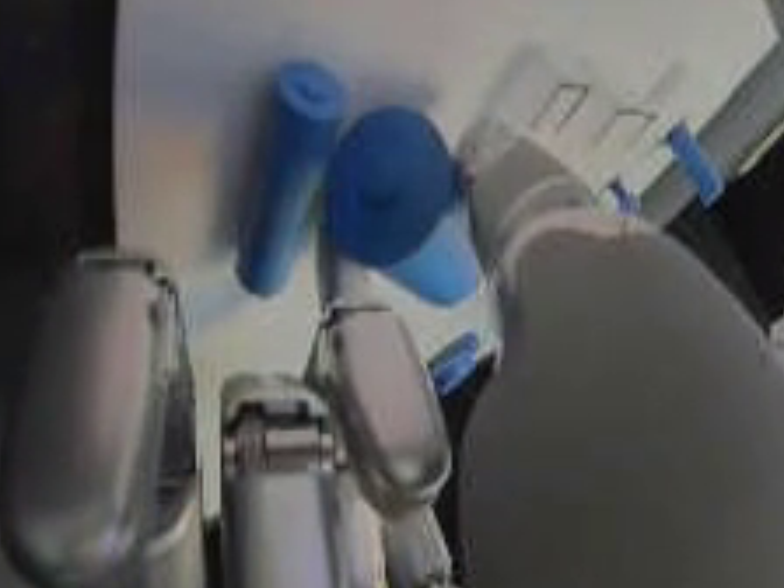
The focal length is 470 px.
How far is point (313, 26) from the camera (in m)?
0.08
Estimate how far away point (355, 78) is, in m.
0.10
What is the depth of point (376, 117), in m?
0.11
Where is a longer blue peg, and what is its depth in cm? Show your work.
Position in the image: (281, 173)
Opposite edges: (270, 294), (313, 64)
Apparent size = √((313 − 270)² + (294 − 64)²) = 234 px
Physical size ≈ 4.7 cm
Depth = focal length × physical size ÷ apparent size = 470 × 4.7 ÷ 234 = 9.4 cm
